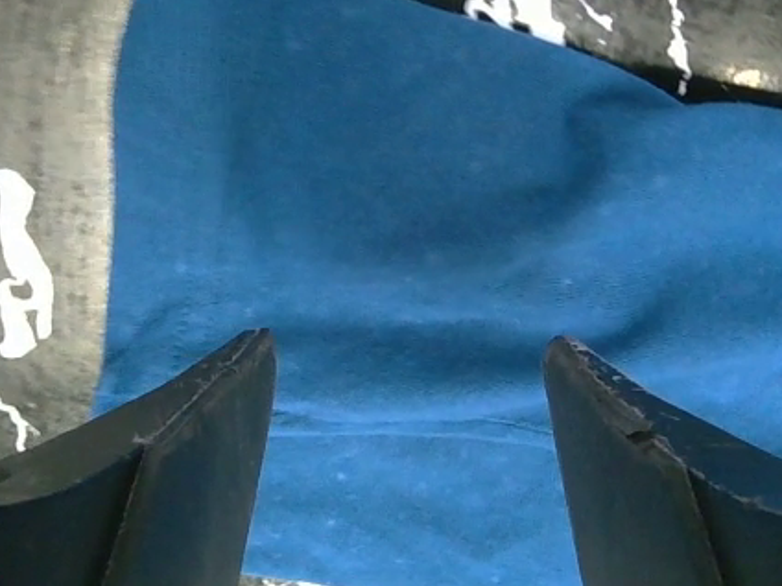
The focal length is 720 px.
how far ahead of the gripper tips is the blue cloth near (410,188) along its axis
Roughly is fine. Estimated 4 cm.
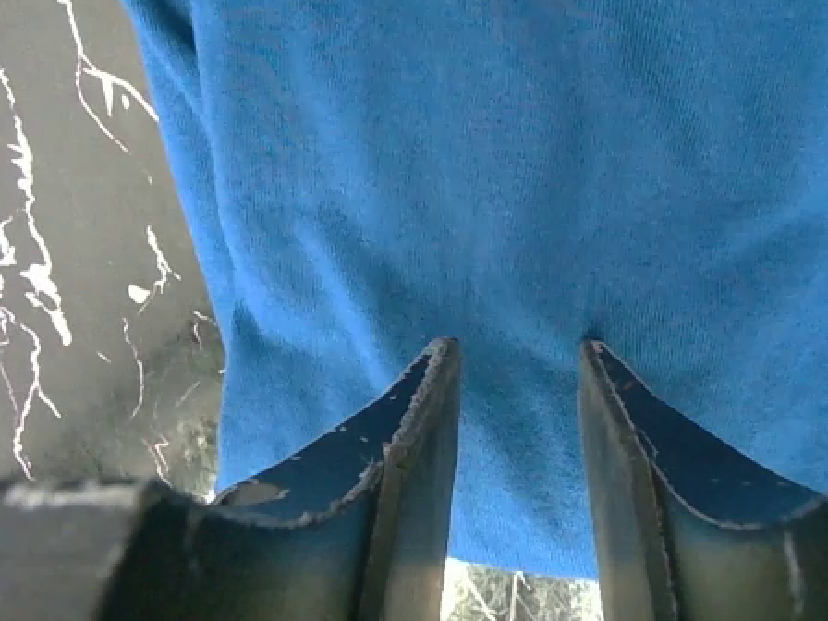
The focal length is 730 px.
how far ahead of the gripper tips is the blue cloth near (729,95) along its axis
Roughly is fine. Estimated 2 cm.
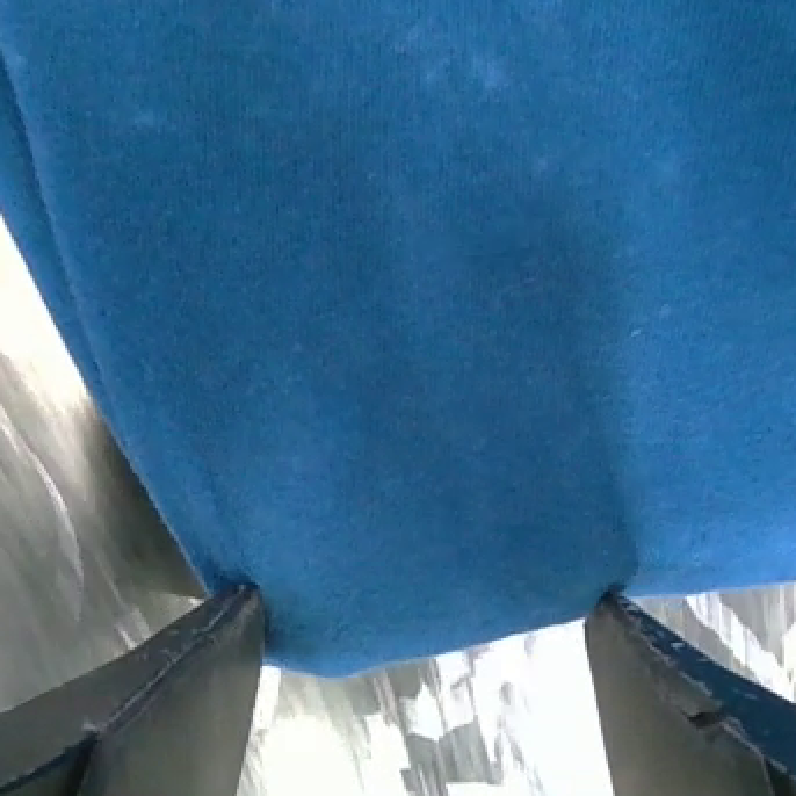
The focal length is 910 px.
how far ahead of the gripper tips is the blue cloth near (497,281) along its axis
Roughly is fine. Estimated 2 cm.
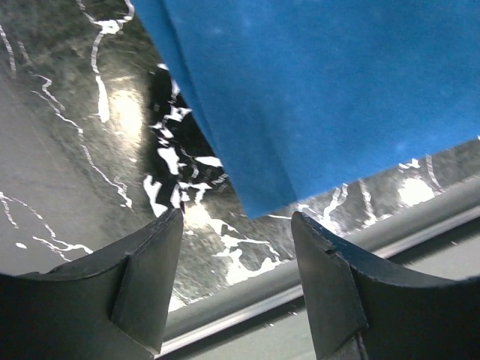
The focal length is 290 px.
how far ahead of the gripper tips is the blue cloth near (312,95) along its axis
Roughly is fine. Estimated 3 cm.
